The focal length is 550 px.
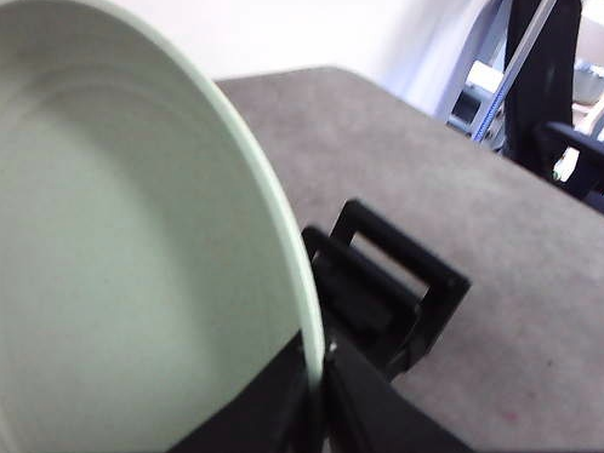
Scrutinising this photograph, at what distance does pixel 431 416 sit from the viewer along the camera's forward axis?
0.395 metres

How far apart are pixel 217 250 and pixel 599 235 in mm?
694

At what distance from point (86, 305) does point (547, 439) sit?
366mm

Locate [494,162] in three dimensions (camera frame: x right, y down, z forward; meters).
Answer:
(0.286, -0.095, 0.814)

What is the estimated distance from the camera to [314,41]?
893 millimetres

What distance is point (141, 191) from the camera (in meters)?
0.171

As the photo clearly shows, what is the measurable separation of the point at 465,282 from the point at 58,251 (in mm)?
301

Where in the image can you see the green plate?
(101, 262)

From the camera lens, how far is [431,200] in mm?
665

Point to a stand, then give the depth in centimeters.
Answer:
[529,30], 111.6 centimeters

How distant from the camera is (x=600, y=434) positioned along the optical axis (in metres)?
0.428

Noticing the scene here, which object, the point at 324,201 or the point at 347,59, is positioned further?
the point at 347,59

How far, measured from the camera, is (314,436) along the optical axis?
0.368 ft

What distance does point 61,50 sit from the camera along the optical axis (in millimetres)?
164

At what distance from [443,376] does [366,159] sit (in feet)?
1.133

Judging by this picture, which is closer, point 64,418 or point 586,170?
point 64,418

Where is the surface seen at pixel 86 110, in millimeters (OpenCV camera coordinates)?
(-66, -36, 173)

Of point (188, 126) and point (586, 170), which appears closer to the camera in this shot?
point (188, 126)

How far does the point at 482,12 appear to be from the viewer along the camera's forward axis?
1.354 m
